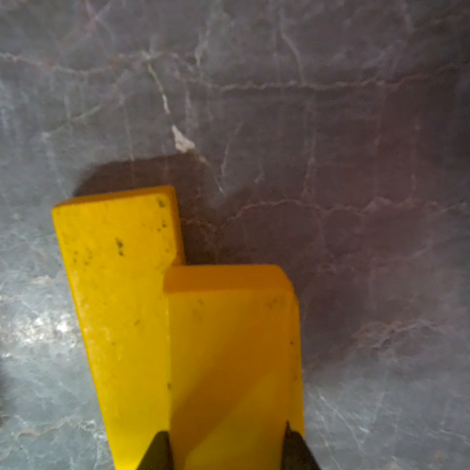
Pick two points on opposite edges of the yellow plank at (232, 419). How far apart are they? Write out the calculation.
Physical size ≈ 3.0 cm
Opposite edges: (171, 422), (289, 417)
Size in the image = √((289 − 171)² + (422 − 417)²) = 118 px
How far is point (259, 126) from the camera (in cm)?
9.8
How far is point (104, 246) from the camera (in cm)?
8.6
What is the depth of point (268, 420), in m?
0.088
